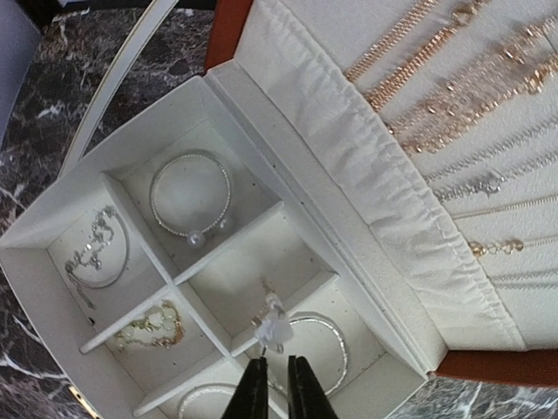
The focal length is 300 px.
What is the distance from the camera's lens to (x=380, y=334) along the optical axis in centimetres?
17.8

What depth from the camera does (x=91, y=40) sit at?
8.27 inches

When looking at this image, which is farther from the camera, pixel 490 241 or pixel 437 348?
pixel 437 348

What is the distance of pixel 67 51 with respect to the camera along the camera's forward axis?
206 mm

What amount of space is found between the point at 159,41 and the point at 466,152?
0.240 meters

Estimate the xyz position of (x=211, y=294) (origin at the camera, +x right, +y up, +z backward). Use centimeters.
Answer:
(-4.1, -5.8, -19.6)

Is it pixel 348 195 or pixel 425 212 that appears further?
pixel 348 195

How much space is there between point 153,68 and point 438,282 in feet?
0.810

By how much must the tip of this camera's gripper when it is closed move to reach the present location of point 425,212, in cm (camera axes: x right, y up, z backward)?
(6.2, 5.3, -2.1)

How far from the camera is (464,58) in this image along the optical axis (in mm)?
70

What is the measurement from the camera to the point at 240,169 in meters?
0.209

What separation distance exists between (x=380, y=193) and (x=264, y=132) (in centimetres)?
6.7

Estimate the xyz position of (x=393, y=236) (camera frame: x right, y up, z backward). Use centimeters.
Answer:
(5.8, -1.3, -13.5)

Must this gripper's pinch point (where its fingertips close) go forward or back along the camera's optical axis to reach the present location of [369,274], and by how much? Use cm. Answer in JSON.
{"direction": "forward", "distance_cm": 5.6}

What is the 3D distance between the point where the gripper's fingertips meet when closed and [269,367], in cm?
11.7

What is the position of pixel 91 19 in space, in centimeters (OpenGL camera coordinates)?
(-17.5, 18.5, -21.3)

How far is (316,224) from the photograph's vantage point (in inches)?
5.93

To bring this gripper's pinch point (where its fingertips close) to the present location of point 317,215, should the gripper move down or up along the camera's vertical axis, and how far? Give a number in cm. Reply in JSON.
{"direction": "up", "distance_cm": 5.2}

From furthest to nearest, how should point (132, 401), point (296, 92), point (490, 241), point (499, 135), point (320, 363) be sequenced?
point (320, 363) → point (132, 401) → point (296, 92) → point (490, 241) → point (499, 135)

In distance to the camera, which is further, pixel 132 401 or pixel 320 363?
pixel 320 363

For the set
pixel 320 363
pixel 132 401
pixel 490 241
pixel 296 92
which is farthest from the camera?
pixel 320 363

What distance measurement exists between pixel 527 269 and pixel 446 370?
3.49 inches

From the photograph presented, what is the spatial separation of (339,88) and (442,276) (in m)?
0.096

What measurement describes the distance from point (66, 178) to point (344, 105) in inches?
5.82

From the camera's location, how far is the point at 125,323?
0.510ft

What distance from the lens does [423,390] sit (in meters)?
0.203

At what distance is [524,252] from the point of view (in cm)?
8.5
